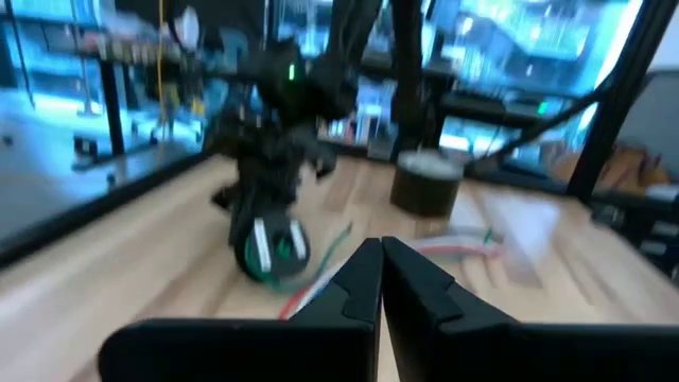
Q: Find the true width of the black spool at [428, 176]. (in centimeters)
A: 9.8
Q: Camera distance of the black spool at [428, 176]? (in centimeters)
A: 50.7
